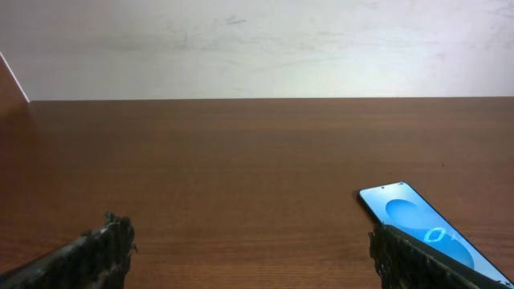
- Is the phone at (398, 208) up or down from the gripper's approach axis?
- Down
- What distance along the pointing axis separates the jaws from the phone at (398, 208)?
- About 184 mm
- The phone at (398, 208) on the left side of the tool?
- No
